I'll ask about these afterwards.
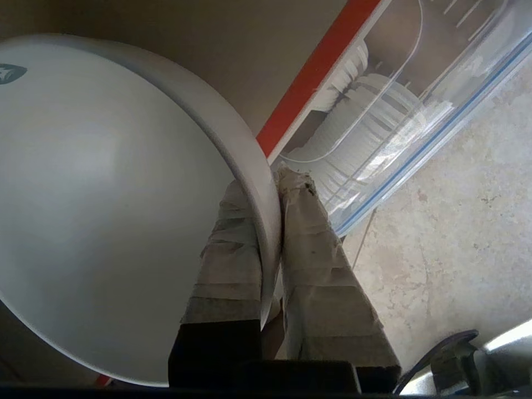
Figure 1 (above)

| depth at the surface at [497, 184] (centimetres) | 57.1 |
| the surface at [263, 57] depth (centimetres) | 14.7 |
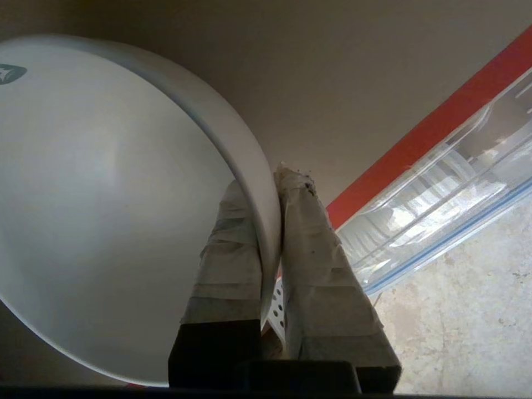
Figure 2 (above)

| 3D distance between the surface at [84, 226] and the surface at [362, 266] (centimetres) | 26.8 |
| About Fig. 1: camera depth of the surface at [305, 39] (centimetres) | 13.9 |
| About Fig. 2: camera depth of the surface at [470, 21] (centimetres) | 11.5 |
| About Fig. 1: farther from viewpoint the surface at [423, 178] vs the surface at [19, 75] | surface at [423, 178] |
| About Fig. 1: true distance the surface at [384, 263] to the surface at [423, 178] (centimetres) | 17.8 |
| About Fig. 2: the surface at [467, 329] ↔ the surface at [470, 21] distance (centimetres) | 62.4 |
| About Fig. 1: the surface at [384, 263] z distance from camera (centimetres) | 69.0 |
